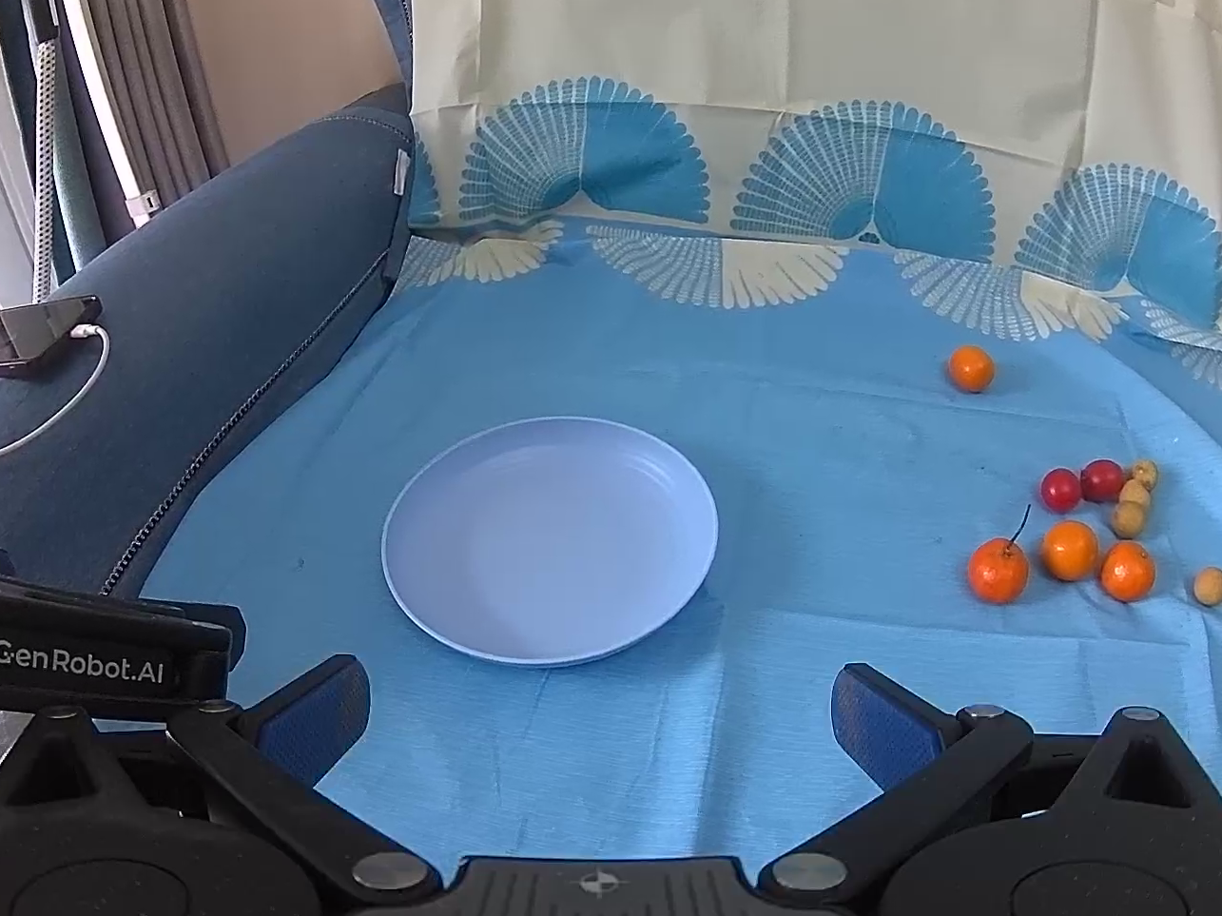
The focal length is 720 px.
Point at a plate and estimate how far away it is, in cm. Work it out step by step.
Position in the image: (549, 540)
Endpoints: (382, 542), (716, 542)
Apparent size = 716 − 382 = 334 px
True size ≈ 19.4 cm
Depth = focal length × true size ÷ apparent size = 720 × 19.4 ÷ 334 = 41.8 cm
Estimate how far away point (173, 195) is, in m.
0.866
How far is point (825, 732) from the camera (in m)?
0.326
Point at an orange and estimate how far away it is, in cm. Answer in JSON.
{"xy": [1072, 549], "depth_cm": 36.5}
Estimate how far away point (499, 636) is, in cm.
37.7
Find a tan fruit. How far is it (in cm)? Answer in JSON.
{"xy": [1209, 588], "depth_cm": 33.5}
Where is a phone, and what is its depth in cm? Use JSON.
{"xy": [15, 339], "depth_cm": 35.2}
